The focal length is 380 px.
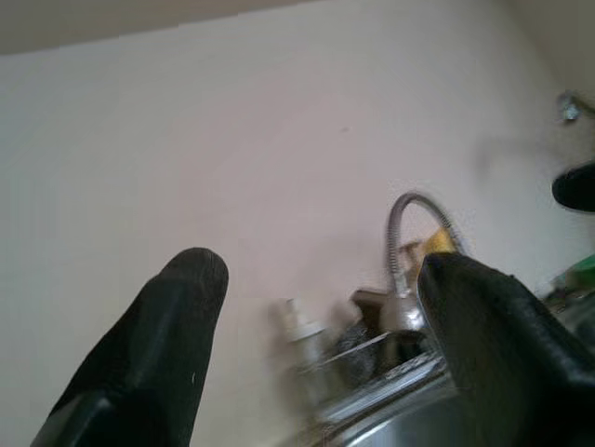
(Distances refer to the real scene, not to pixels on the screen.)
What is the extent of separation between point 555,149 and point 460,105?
243mm

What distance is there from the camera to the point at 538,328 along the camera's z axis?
61 millimetres

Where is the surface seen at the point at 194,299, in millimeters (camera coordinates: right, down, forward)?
(-21, 15, 77)

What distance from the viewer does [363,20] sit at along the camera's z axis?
88.9 centimetres

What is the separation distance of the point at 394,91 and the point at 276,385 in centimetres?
65.0

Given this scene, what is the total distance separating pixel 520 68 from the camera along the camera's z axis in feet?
3.02

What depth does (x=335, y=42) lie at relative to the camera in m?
0.86

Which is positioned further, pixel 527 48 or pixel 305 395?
pixel 527 48

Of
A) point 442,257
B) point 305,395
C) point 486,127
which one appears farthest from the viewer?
point 486,127

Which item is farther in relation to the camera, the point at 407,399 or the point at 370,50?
the point at 370,50

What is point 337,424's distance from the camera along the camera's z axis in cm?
47.8

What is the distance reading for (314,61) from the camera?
0.84 meters

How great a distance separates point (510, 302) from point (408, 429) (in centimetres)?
46.8

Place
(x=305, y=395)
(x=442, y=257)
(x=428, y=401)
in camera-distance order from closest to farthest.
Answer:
(x=442, y=257), (x=428, y=401), (x=305, y=395)

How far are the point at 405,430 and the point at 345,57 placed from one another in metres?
0.74

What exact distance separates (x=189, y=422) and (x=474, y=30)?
1.10 metres

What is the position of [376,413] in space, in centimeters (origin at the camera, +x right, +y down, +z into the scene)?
(9.7, 24.1, 48.2)

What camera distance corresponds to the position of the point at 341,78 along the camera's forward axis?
0.84m

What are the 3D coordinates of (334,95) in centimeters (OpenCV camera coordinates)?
(7.4, -27.6, 82.2)

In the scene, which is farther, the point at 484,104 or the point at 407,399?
the point at 484,104

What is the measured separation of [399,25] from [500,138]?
35.4cm

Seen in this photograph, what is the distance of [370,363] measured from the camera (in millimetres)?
506

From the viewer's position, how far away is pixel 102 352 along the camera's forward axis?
61mm
